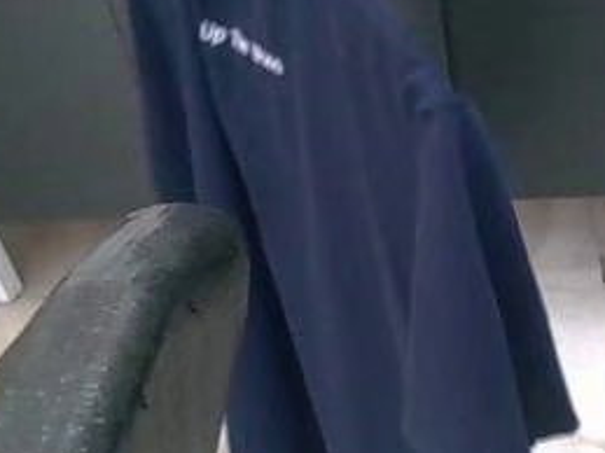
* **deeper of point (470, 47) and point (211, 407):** Point (470, 47).
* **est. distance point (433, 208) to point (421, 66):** 57 mm.
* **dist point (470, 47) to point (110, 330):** 930 mm.
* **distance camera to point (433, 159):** 368 mm.
